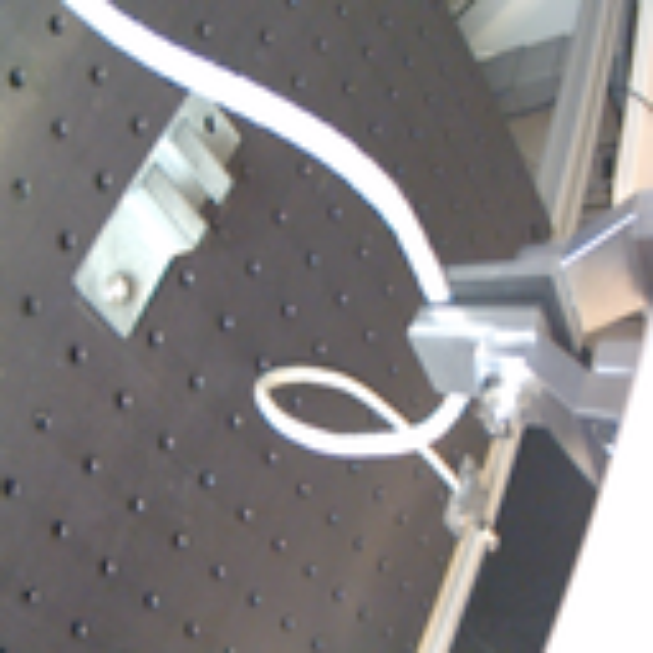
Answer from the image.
**how much further is the surface at x=497, y=227 than the surface at x=43, y=502 from the cam
[1] 102 mm
[2] 184 mm
[3] 56 mm**
2

**Of the surface at x=135, y=410 and the surface at x=507, y=257, which sits deeper in the scene?
[1] the surface at x=507, y=257
[2] the surface at x=135, y=410**
1

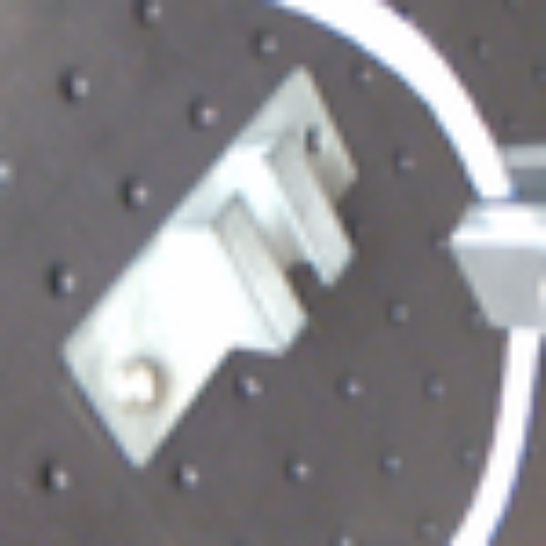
**how much further is the surface at x=338, y=353 than the surface at x=156, y=178 from the cam
[1] 32 mm
[2] 61 mm
[3] 217 mm
[4] 115 mm**
1

**Of the surface at x=3, y=40 and the surface at x=433, y=476, which sits deeper in the scene?
[1] the surface at x=433, y=476
[2] the surface at x=3, y=40**
1

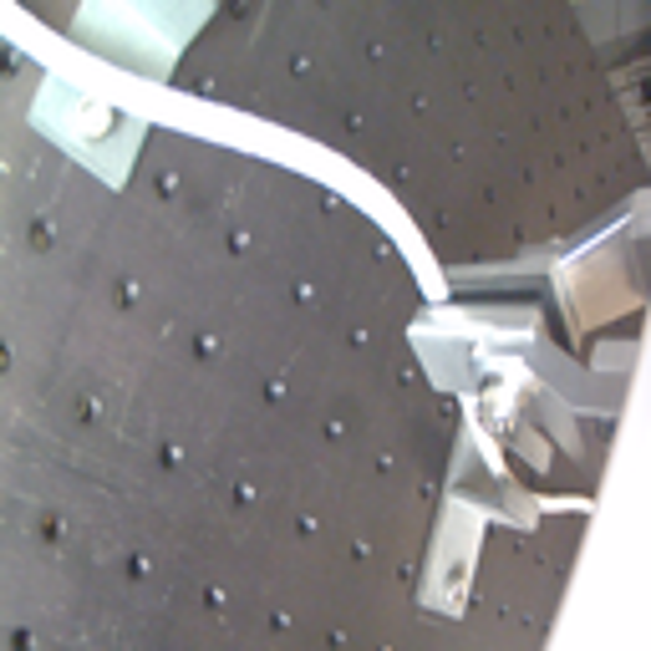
**how much further is the surface at x=353, y=317 than the surface at x=175, y=475 from the cam
[1] 59 mm
[2] 96 mm
[3] 23 mm
[4] 37 mm**
4

**Of the surface at x=465, y=129 and the surface at x=236, y=277, which sits deeper in the scene?
[1] the surface at x=236, y=277
[2] the surface at x=465, y=129**
2

